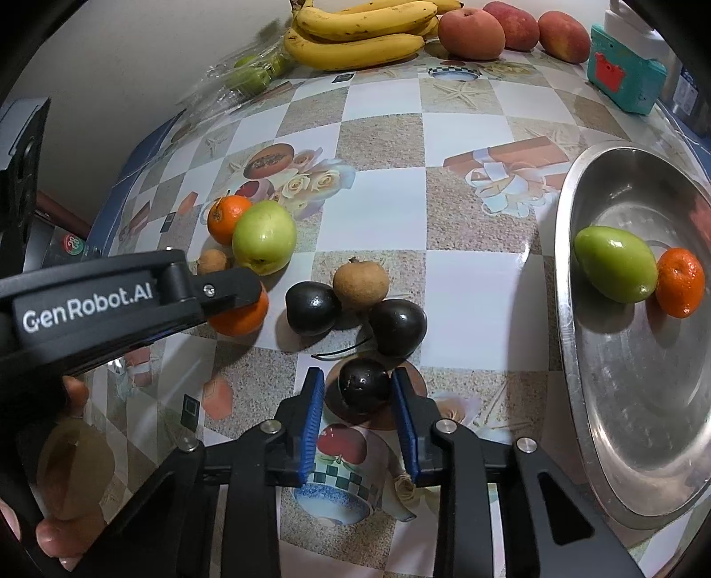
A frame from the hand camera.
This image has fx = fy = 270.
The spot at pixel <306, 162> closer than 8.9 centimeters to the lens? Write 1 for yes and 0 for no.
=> 0
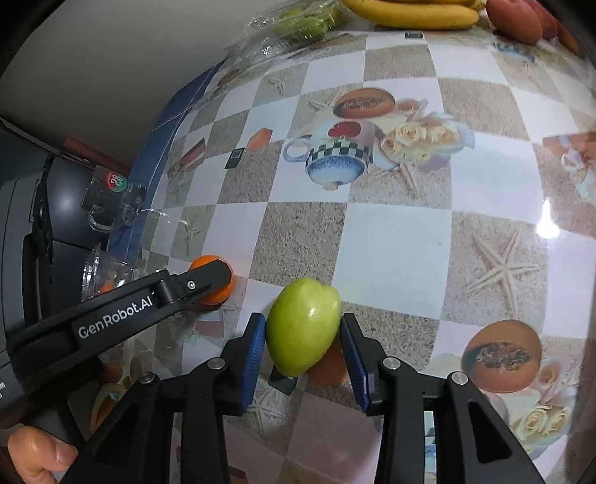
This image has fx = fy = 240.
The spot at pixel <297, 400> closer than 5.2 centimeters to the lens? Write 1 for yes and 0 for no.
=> 0
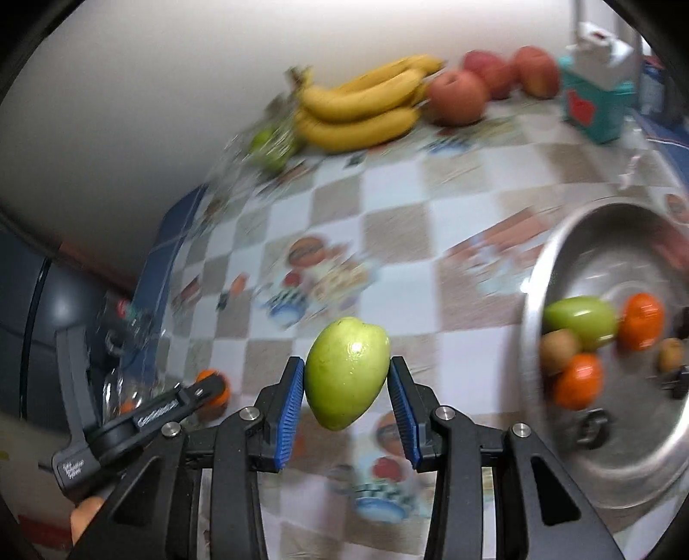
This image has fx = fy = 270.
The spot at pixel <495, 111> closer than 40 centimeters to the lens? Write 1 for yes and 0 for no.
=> 1
